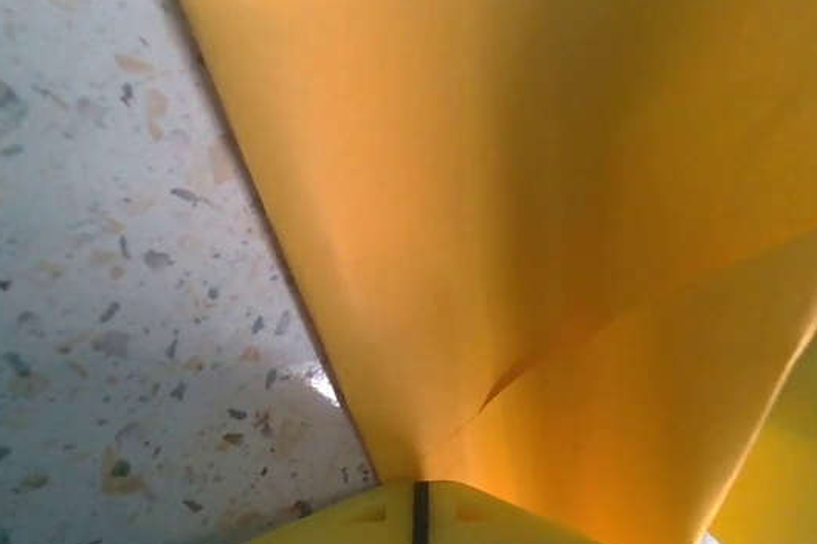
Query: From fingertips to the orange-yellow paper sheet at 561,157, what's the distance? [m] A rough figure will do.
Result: Approximately 0.06 m.
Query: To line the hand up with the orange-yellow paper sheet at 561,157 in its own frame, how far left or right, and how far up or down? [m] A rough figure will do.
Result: 0.02 m right; 0.05 m up.
